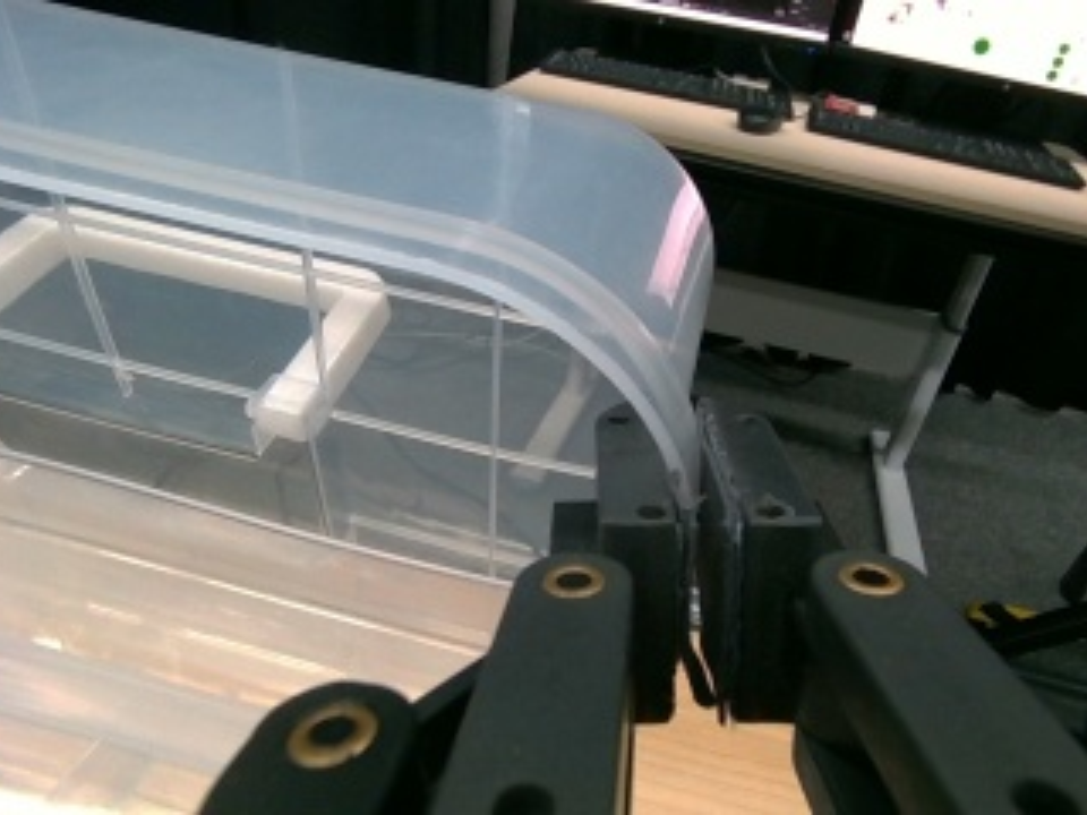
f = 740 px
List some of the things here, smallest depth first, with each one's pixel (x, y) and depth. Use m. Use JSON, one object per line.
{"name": "wooden desk", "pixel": [691, 762], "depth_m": 0.350}
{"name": "black computer mouse", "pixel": [762, 120], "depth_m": 1.110}
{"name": "black keyboard", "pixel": [1013, 157], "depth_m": 1.199}
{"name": "black keyboard", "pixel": [704, 89], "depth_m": 1.257}

